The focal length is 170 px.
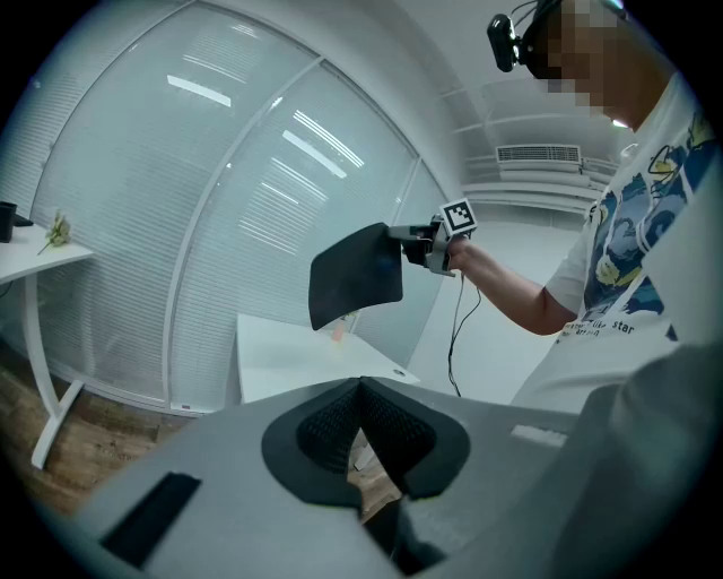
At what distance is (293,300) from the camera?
3.119 ft

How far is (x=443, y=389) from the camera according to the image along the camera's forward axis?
5.550 feet

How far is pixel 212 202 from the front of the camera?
588 mm

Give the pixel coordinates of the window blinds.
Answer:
(225, 205)

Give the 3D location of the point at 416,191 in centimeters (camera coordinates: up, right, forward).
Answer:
(88.9, 49.3, 139.0)

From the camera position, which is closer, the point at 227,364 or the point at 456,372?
the point at 227,364

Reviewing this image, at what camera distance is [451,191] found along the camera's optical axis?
5.690 feet

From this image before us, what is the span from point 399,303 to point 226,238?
4.550 feet

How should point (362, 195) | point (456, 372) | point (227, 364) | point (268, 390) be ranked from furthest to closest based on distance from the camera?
point (456, 372)
point (362, 195)
point (227, 364)
point (268, 390)

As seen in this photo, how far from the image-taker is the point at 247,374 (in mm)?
398

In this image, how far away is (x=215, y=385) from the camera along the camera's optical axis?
73.6 centimetres

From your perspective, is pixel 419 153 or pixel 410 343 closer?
pixel 419 153

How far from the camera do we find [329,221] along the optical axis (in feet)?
3.220

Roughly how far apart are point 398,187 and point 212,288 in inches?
56.58

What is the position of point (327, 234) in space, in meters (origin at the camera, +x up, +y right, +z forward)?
(0.331, -0.211, 0.992)

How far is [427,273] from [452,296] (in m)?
0.497

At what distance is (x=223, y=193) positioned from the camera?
60.5 cm

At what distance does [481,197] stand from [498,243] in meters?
0.650
